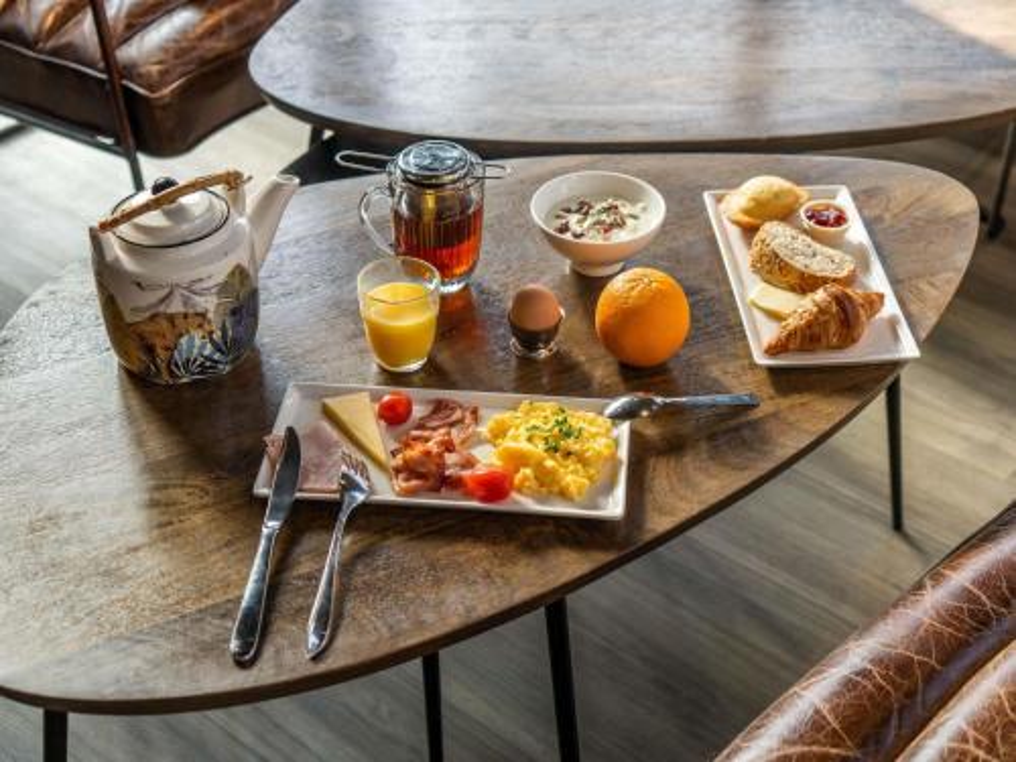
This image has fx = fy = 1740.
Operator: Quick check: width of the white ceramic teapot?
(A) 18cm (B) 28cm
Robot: A
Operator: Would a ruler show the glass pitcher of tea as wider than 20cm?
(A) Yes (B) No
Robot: B
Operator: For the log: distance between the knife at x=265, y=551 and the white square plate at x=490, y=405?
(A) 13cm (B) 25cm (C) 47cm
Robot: B
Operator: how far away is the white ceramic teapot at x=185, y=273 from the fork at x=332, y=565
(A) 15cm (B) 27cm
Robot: B
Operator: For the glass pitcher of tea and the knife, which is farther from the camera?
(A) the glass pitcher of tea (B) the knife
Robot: A
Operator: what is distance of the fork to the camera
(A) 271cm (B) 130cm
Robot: B
